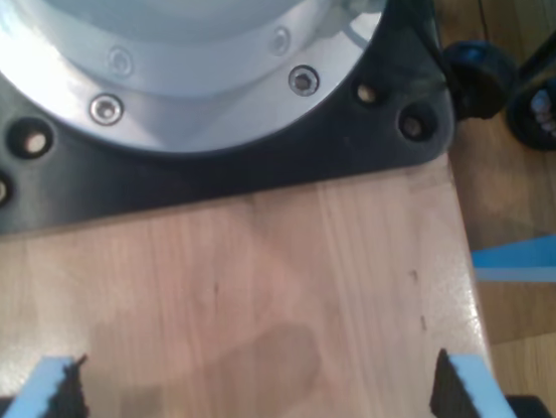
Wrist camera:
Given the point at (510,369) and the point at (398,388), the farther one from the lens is the point at (510,369).
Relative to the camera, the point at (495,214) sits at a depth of 95.3 cm.
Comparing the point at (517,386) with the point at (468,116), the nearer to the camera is the point at (468,116).
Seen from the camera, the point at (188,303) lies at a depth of 17.7 cm.
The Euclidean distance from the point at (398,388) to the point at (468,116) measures 8.6 cm.
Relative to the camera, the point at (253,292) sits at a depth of 18.0 cm.
